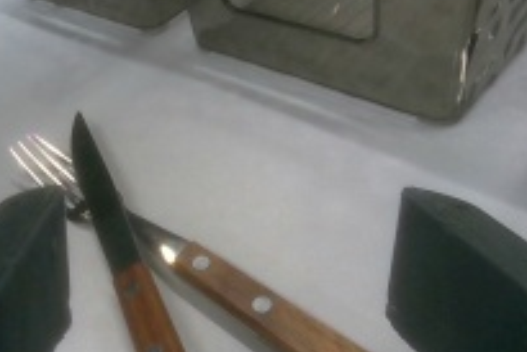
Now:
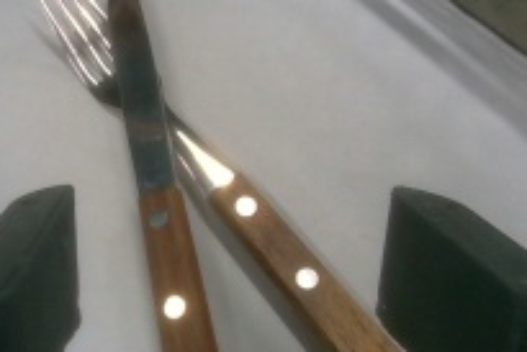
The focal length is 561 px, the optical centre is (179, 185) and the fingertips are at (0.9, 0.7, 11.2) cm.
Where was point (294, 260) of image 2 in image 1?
[249, 293]
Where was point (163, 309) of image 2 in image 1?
out of view
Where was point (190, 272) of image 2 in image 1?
[163, 321]
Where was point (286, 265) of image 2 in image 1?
[243, 298]
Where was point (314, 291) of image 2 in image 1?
[270, 312]
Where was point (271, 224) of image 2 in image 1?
[224, 271]
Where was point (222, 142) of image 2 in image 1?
[178, 228]
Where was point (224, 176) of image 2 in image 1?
[181, 246]
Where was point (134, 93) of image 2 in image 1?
[99, 204]
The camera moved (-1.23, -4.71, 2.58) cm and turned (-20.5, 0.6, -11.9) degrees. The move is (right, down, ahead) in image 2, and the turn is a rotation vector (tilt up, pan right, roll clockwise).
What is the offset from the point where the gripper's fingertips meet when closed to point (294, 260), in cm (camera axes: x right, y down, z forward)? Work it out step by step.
Match in image 1: (249, 293)
Lens distortion: small
Without the rotation = (249, 293) rotated by (20.5, -0.6, 11.9) degrees = (240, 103)
Parallax in y = 103 - 260 = -157 px
Pixels from centre = 103 - 185 = -82 px
Depth = (focal length * move down - pixels from centre * move ahead) / parallax = (561 * (-4.71) - (-82) * 2.58) / (-157) = (-2642.31 - (-211.56)) / (-157) = -2430.75 / (-157) = 15.5 cm
Right of the camera = (x - centre x) * depth / focal length = (294 - 179) * 15.5 / 561 = 3.2 cm
Down from the camera = (y - centre y) * depth / focal length = (260 - 185) * 15.5 / 561 = 2.1 cm
Offset = (right, down, depth) - fingertips = (3.2, 2.1, 15.5) - (0.9, 0.7, 11.2) = (2.3, 1.4, 4.3) cm
Is that point where the fingertips would close? no
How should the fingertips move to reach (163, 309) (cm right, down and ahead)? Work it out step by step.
Match in image 1: out of view, so can't triangulate
Estimated depth ≈ 15.3 cm
Right of the camera = (x - centre x) * depth / focal length = (163 - 179) * 15.3 / 561 = -0.4 cm
Down from the camera = (y - centre y) * depth / focal length = (309 - 185) * 15.3 / 561 = 3.4 cm
Offset = (right, down, depth) - fingertips = (-0.4, 3.4, 15.3) - (0.9, 0.7, 11.2) = (-1.3, 2.7, 4.1) cm
Is that point where the fingertips would close? no
